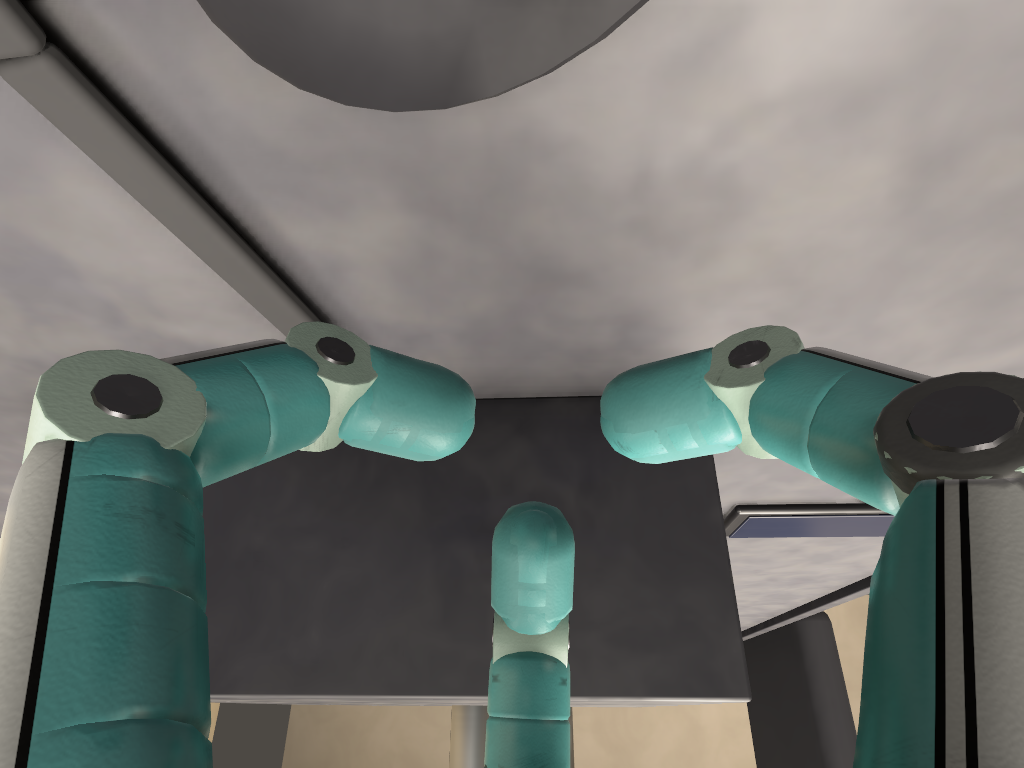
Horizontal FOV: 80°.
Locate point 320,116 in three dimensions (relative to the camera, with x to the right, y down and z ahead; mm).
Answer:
(-53, -74, 168)

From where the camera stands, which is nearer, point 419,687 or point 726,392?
point 726,392

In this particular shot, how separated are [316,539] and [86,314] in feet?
0.45

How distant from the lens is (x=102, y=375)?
0.07 metres

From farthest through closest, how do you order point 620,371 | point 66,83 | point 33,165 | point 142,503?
1. point 620,371
2. point 33,165
3. point 66,83
4. point 142,503

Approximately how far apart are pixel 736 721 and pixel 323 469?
474.2cm

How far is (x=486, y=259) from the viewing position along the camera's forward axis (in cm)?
22.0

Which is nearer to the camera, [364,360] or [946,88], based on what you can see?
[364,360]

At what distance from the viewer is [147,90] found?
0.528 ft

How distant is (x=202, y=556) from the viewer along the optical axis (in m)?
0.07

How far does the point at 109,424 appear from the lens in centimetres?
6.8

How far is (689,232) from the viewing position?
207 millimetres

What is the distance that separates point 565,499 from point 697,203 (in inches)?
5.90

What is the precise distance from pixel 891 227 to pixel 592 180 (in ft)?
0.34

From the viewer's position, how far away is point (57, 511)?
0.06m

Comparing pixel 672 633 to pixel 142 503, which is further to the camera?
pixel 672 633

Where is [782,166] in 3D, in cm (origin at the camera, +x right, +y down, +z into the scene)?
(8.1, -6.5, 18.2)

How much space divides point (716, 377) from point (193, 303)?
0.22 m

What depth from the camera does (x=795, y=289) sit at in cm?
23.5

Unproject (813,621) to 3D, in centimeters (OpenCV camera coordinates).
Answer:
(57.4, 45.2, 116.1)

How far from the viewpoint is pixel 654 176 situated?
18.6 cm

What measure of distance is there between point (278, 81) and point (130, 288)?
12.5 cm

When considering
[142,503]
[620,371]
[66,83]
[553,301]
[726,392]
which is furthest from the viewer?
[620,371]
